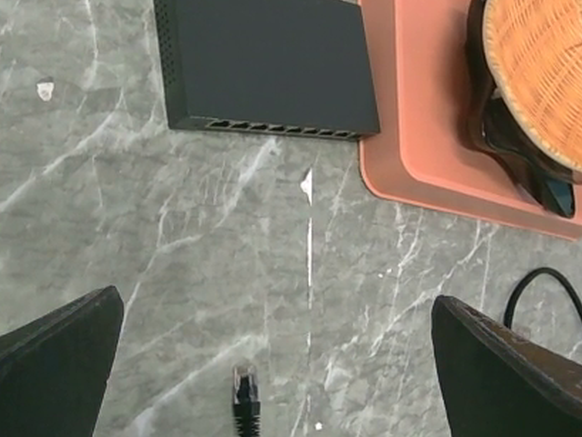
From where this photo was taken, how far away is pixel (520, 306) in inches? Leave out the unit.
Answer:
20.9
Is pixel (554, 80) set back farther from the camera than the plug at (244, 387)? True or false?
Answer:
true
what is distance of the switch port at (268, 125) to the camera
In inches, please. Leave out the unit.
Answer:
13.8
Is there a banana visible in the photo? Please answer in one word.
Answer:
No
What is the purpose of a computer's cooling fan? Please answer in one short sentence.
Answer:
It moves air to carry heat away from the components.
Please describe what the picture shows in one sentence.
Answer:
A dark box with a row of ports lies on a grey marbled surface beside an orange-pink tray holding a woven item and a dark object, with a black cable connector near the bottom and two dark gripper fingers at the sides.
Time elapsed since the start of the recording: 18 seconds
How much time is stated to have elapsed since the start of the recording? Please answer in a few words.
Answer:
18 seconds
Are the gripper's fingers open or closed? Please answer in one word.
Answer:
Open
